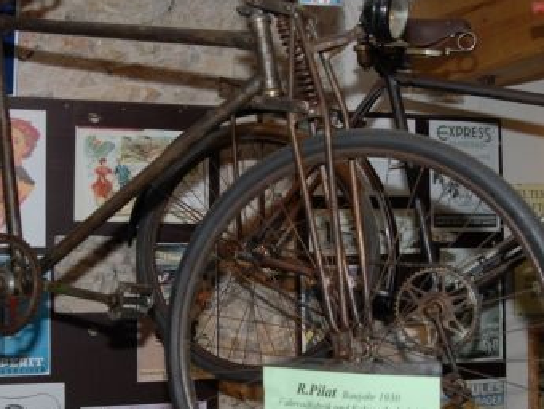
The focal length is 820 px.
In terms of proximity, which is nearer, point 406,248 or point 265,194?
point 265,194

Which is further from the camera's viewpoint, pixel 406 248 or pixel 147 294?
pixel 406 248

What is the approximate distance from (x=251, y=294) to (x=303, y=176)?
2.47ft

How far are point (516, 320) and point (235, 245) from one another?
0.94 meters

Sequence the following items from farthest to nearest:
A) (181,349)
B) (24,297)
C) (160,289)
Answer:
(160,289), (24,297), (181,349)

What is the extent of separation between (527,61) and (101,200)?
3.02 ft

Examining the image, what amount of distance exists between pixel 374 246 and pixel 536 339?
849 millimetres

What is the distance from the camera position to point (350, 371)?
0.95m

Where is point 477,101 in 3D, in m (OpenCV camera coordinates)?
(0.51, -0.25, 2.05)

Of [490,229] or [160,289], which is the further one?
[490,229]

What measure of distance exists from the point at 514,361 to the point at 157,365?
0.89m

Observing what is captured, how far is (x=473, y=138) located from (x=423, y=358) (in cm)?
98

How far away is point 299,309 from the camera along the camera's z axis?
1736 mm

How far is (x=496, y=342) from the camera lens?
2030 millimetres

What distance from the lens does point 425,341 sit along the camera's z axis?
1366 millimetres

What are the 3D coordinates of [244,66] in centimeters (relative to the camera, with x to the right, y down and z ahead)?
(-6, -31, 186)

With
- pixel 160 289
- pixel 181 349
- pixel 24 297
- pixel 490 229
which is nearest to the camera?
pixel 181 349

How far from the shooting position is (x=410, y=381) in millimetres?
920

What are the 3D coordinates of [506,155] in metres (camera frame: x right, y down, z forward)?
(0.59, -0.12, 2.08)

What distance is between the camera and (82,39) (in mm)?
1752

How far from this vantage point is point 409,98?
200 centimetres

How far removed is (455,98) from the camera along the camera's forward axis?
6.67ft

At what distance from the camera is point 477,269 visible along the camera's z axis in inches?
54.3
